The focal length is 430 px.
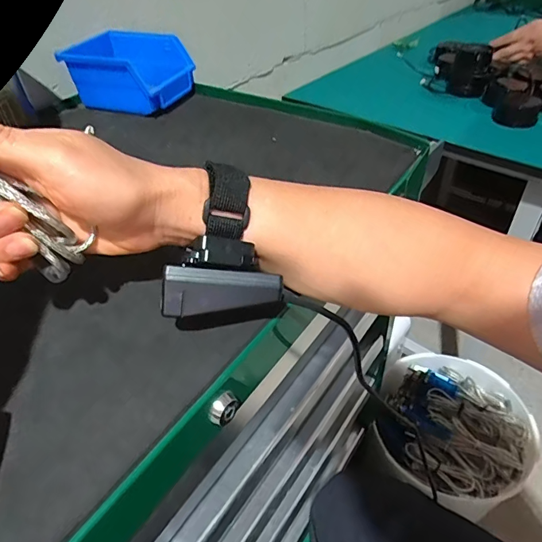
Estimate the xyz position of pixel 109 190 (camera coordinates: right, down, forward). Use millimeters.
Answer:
(-85, -42, 225)

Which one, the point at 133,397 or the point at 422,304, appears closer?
the point at 133,397

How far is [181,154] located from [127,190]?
0.302 meters

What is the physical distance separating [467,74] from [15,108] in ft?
2.741

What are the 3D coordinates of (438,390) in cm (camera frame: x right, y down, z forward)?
(32.6, 23.2, 83.3)

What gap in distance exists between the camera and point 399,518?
0.510 metres

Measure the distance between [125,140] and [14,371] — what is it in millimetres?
350

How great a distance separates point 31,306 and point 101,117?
347 millimetres

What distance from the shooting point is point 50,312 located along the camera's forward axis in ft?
1.001

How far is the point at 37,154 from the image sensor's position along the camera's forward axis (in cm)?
21.5

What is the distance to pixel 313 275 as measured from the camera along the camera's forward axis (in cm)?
27.7

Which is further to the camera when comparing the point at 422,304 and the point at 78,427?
the point at 422,304

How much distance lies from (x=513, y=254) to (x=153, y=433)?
0.244m

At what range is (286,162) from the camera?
46.4cm

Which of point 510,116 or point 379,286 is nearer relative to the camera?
point 379,286

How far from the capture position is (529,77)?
0.815 m

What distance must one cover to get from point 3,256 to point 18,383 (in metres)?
0.081

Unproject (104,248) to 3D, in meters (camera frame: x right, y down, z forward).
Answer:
(-0.104, -0.014, 0.268)

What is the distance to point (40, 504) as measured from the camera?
20.5 centimetres

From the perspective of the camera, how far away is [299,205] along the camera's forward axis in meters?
0.267

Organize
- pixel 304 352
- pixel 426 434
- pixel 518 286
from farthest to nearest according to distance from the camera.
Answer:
pixel 426 434 → pixel 304 352 → pixel 518 286

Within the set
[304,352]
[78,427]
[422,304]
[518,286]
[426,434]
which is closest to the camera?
[78,427]

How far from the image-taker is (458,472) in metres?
0.744
